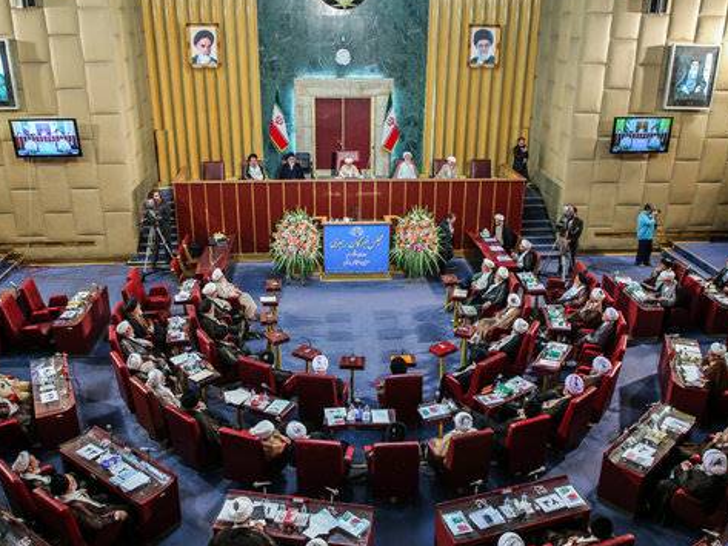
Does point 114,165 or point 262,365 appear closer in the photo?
point 262,365

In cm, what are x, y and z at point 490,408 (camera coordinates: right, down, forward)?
(167, 179, 916)

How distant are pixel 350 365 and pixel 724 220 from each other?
11936 millimetres

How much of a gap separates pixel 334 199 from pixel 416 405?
7.31 m

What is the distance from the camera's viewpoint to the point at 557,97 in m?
17.1

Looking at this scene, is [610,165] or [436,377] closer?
[436,377]

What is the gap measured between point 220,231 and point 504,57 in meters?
8.75

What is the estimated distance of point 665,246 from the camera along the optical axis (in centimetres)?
1707

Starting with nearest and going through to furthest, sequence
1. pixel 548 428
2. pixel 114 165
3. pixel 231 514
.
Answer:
pixel 231 514, pixel 548 428, pixel 114 165

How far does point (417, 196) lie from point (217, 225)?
4657mm

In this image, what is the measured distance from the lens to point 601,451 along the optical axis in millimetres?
9449

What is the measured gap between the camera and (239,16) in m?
17.5

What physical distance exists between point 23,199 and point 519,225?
11481 millimetres

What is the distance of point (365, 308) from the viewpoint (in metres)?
13.8

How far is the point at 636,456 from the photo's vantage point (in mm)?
8255

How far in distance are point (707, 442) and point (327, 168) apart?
12.9 meters

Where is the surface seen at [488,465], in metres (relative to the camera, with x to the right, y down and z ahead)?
(1.53, 2.37, 8.53)

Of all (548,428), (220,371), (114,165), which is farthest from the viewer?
(114,165)

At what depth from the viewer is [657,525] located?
319 inches

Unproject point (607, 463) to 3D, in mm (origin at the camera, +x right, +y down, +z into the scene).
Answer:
(2905, 2280, 8278)

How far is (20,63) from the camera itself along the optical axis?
1484 centimetres

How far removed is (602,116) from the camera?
1597 cm

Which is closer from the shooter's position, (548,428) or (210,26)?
(548,428)
